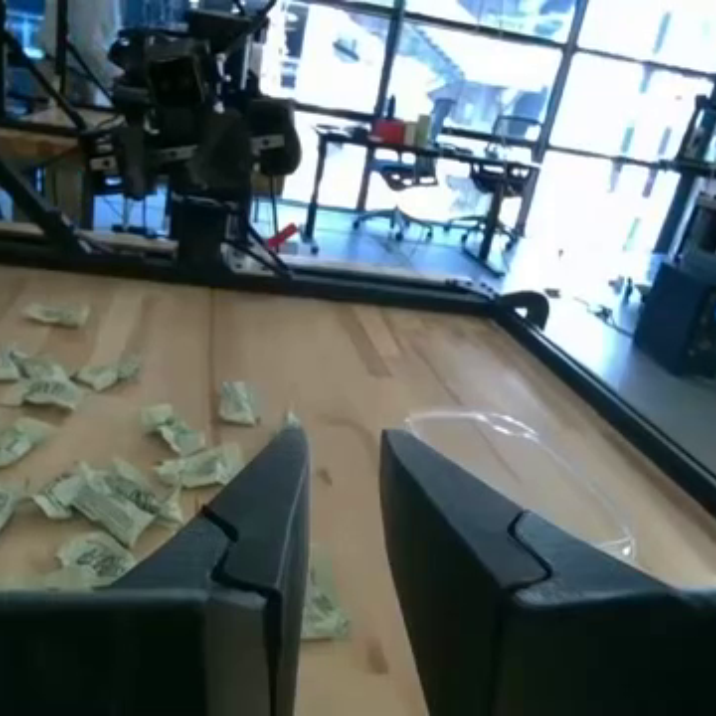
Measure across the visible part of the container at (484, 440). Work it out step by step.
Actual size: about 17.5 cm
Edge pixels: (439, 409), (636, 541)
Size in pixels = sqrt((636 - 439)^2 + (541 - 409)^2) = 237 px
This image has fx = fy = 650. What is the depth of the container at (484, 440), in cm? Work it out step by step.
Distance from the camera = focal length * actual size / size in pixels = 650 * 17.5 / 237 = 48.0 cm
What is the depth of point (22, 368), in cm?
47.9
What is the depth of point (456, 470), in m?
0.088
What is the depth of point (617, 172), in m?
4.618
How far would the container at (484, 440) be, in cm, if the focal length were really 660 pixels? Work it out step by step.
Distance from the camera = focal length * actual size / size in pixels = 660 * 17.5 / 237 = 48.7 cm
